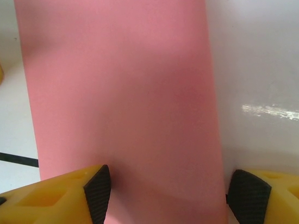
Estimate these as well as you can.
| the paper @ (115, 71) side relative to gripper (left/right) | left |
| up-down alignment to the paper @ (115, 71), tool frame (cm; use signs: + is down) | -4.2 |
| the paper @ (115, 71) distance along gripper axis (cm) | 1.4 |
